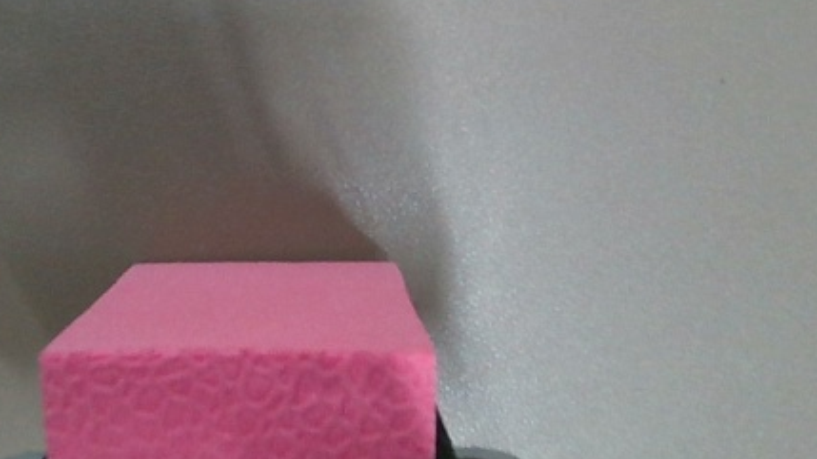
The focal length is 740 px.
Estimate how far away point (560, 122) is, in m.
0.168
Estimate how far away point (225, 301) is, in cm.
13.3
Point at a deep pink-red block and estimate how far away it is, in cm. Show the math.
Pixel: (240, 408)
Edges: (46, 425), (433, 425)
Span in pixels = 433 - 46 = 387 px
Physical span ≈ 5.7 cm
Depth = focal length · physical span / span in pixels = 740 · 5.7 / 387 = 10.9 cm
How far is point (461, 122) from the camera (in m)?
0.167
